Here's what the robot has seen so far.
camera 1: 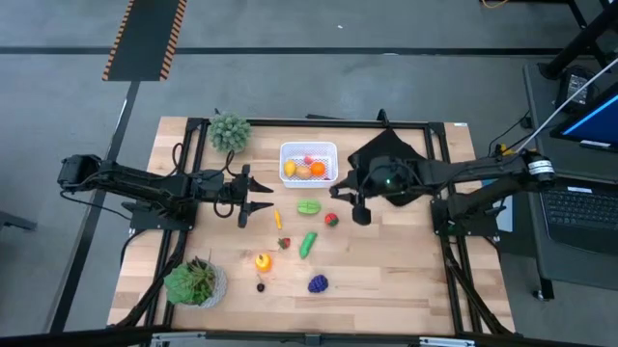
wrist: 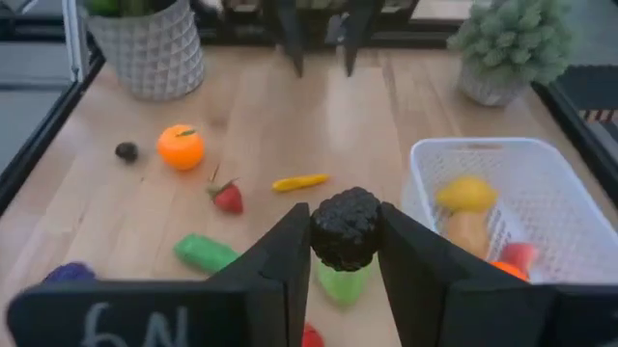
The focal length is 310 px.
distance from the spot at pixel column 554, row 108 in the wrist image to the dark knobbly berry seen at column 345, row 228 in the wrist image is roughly 53cm
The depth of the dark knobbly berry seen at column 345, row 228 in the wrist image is 9cm.
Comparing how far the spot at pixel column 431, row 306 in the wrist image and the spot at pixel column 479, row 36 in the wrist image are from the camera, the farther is the spot at pixel column 479, row 36 in the wrist image.
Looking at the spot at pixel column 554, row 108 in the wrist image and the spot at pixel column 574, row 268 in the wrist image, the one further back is the spot at pixel column 554, row 108 in the wrist image.
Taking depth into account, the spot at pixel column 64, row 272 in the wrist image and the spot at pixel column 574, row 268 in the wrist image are 47cm apart.
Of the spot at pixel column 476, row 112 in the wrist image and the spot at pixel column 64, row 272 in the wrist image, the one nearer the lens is the spot at pixel column 64, row 272 in the wrist image.
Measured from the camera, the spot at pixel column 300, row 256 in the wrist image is 8cm away.
